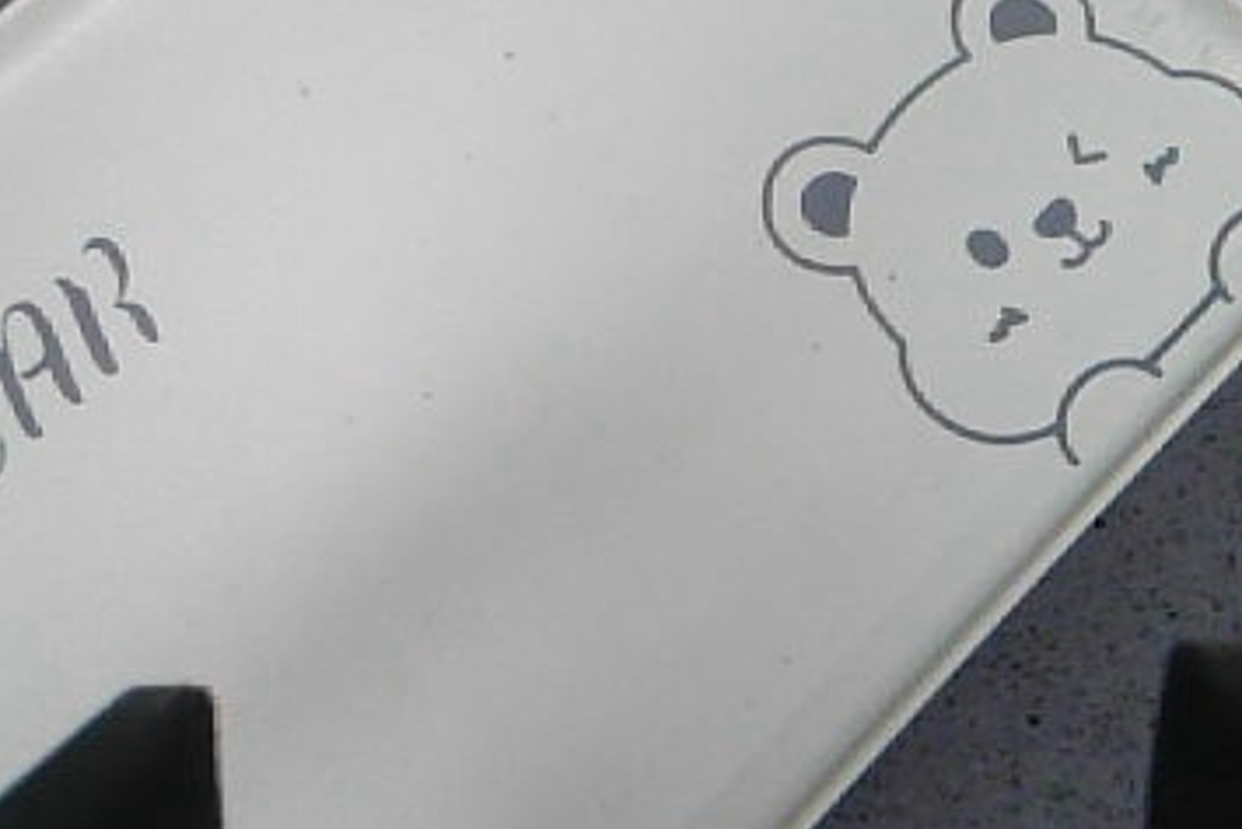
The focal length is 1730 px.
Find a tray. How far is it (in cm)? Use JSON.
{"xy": [526, 295], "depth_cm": 40.5}
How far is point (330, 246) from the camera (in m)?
0.408
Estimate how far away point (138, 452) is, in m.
0.391
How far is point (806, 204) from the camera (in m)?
0.414
